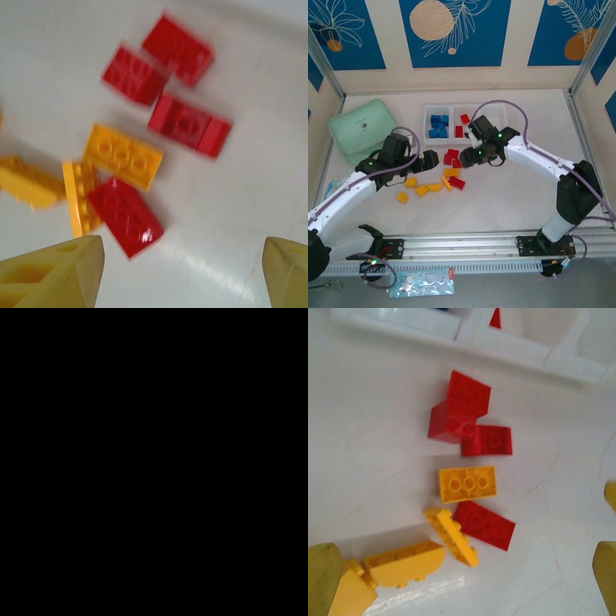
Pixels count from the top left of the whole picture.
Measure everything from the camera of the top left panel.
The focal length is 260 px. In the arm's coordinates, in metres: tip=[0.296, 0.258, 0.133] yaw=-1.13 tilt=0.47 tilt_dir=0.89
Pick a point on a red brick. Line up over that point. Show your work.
Red brick: at (125, 218)
Where the gripper would land: (214, 192)
Offset right in the picture ≈ -0.068 m
Offset up in the picture ≈ -0.021 m
Picture right, in the arm's axes = (cos(yaw), sin(yaw)) = (cos(-1.13), sin(-1.13)) = (0.427, -0.904)
Picture up, in the arm's axes = (-sin(yaw), cos(yaw)) = (0.904, 0.427)
Move = offset right × picture right + offset up × picture up = -0.068 × (0.427, -0.904) + (-0.021) × (0.904, 0.427) = (-0.048, 0.053) m
New position = tip + move = (0.296, 0.258) + (-0.048, 0.053) = (0.248, 0.311) m
Distance to move = √((-0.048)² + 0.053²) = 0.072 m
Lined up already (within 0.02 m)? 0.072 ≥ 0.02, so no
